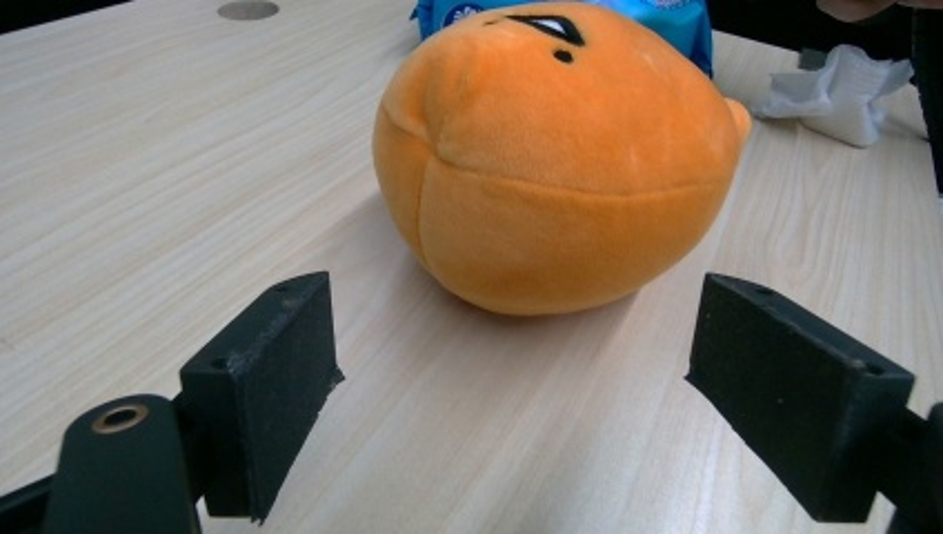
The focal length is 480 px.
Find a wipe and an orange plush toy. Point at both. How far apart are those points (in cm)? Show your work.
Wipe: at (830, 94), depth ≈ 31.6 cm
Orange plush toy: at (561, 139), depth ≈ 13.2 cm
Offset in the image plane ≈ 22.7 cm
Depth offset = 31.6 - 13.2 = 18.4 cm
Total distance = √(offset in the image plane² + depth offset²) = √(22.7² + 18.4²) = 29.2 cm
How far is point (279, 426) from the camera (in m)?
0.074
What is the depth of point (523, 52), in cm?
13.5
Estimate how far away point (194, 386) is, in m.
0.064
